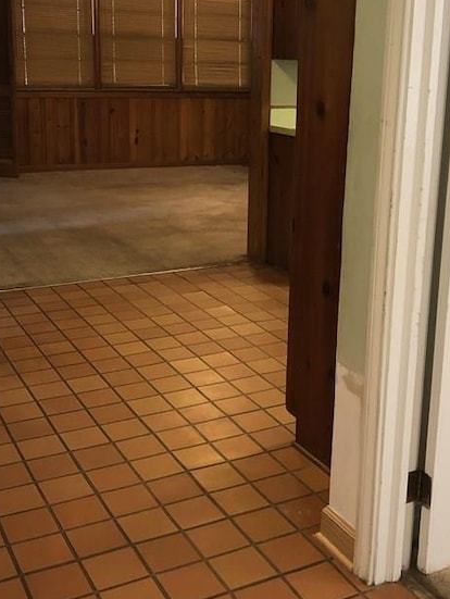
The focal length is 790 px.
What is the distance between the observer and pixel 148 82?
28.6 ft

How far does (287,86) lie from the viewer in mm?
4656

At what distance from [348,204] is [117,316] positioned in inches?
86.3

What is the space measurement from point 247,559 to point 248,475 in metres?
0.43

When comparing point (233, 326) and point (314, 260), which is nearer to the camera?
point (314, 260)

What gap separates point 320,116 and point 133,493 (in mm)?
1250

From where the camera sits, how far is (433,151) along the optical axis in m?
1.75

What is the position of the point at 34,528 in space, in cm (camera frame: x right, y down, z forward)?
(-53, 63, 222)

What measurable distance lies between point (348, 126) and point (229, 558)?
1177 mm

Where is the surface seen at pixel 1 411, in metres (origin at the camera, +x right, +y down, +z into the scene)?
(-0.81, 0.41, 2.91)

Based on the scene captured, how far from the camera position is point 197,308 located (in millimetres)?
4094

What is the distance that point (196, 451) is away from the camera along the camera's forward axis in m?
2.64

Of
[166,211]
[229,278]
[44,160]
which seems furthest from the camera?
[44,160]

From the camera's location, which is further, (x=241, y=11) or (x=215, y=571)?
(x=241, y=11)

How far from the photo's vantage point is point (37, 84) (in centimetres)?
818

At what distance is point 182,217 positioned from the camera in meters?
6.28

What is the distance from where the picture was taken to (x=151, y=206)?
6782mm

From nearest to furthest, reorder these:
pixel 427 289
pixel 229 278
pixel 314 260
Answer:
1. pixel 427 289
2. pixel 314 260
3. pixel 229 278

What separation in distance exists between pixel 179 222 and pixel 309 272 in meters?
3.68

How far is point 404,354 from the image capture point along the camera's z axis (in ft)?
6.06

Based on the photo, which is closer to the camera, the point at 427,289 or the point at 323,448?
the point at 427,289

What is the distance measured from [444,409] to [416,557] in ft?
1.36

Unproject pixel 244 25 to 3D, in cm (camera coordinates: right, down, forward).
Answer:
(22, -319, 905)
